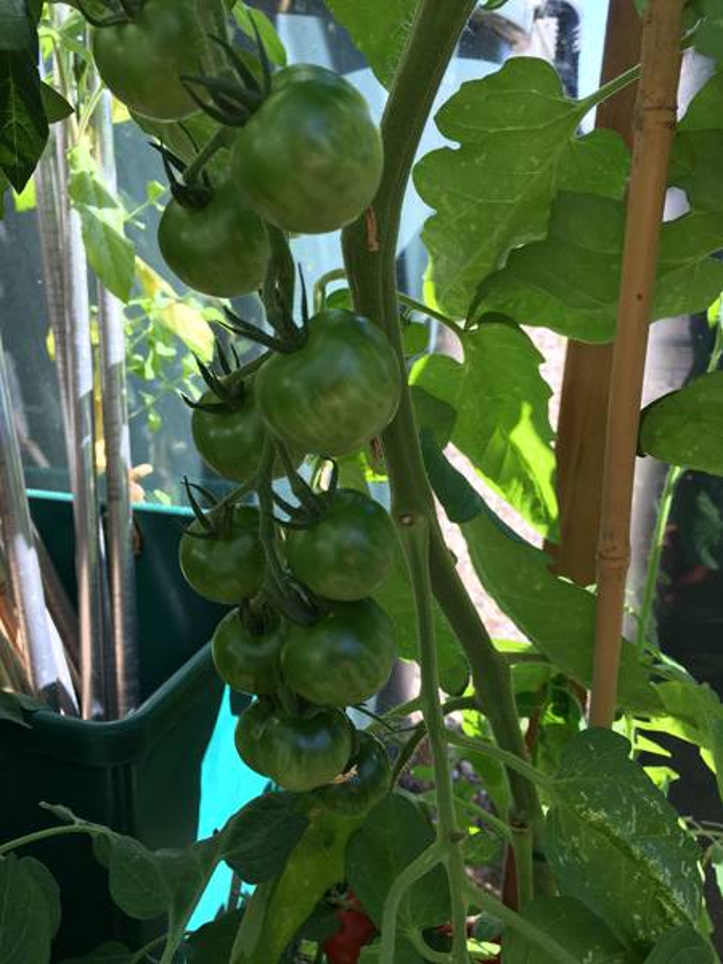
**How far from the camera would you say the point at (280,386) is? Roughly is fine. Answer in a sentence.**
The point at (280,386) appears at a camera distance of 29 centimetres.

**Estimate depth: the tomato calyx located at (235,89). Roughly is fine. Answer in a sentence.**
The tomato calyx located at (235,89) sits 27 centimetres from the camera.

**For this image, is the camera closer to the point at (5,74) or not, when compared with the unripe tomato located at (309,153)?**
no

